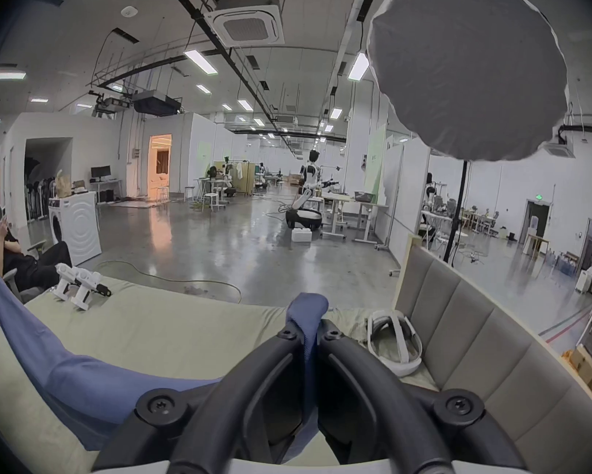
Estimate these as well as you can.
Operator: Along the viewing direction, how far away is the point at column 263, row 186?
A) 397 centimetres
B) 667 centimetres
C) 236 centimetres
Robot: B) 667 centimetres
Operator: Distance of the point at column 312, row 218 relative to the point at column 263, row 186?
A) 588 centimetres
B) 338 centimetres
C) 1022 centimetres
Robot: B) 338 centimetres
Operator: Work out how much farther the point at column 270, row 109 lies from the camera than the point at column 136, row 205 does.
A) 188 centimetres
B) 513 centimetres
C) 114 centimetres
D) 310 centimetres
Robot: A) 188 centimetres
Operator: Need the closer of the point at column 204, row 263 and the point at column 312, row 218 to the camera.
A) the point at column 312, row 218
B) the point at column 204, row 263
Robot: B) the point at column 204, row 263
